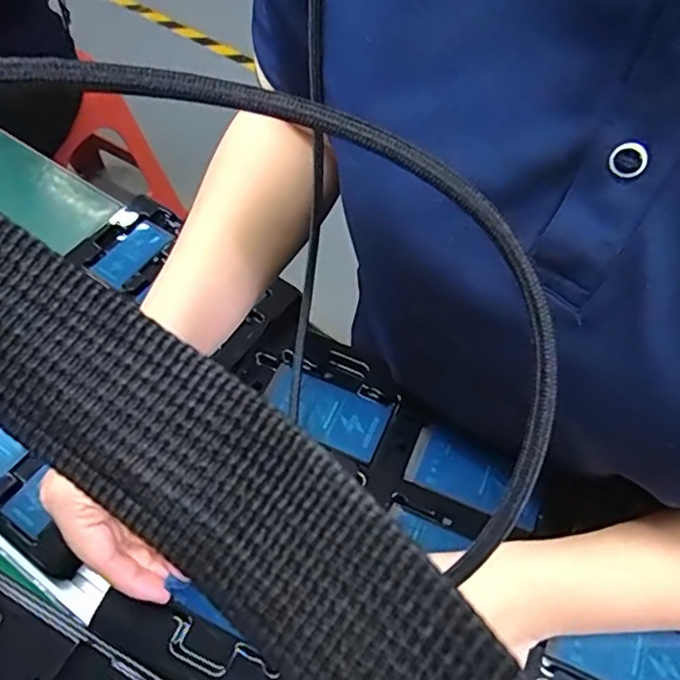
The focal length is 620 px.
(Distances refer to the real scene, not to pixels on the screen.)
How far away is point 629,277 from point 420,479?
8.14 inches

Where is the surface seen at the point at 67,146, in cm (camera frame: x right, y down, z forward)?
(-49.5, -35.2, 112.1)

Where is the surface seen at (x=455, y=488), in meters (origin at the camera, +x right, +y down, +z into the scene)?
(0.072, 0.092, 0.384)

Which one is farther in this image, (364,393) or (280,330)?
(280,330)

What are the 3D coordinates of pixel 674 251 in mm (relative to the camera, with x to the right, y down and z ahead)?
(112, -30, 208)

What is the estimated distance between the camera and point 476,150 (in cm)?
24.2

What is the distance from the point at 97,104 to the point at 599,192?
3.718 feet

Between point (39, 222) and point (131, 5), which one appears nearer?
point (39, 222)

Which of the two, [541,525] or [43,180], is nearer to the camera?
[541,525]

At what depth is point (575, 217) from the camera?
8.78 inches

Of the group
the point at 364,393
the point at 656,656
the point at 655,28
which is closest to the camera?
the point at 655,28

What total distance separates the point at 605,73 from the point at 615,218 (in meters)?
0.047

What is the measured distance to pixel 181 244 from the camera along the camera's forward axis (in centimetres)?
37.6

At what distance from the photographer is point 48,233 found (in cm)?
114.0

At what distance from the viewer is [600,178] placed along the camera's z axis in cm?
21.3

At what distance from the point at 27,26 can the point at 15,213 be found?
0.300 metres

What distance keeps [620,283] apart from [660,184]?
36 millimetres

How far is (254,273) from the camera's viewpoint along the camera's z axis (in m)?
0.387

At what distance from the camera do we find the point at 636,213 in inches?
8.29

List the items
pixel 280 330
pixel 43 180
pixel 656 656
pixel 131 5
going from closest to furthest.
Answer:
pixel 656 656
pixel 280 330
pixel 43 180
pixel 131 5

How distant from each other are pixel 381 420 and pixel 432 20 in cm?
24.8

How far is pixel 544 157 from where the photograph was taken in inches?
8.89

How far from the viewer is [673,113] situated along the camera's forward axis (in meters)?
0.192
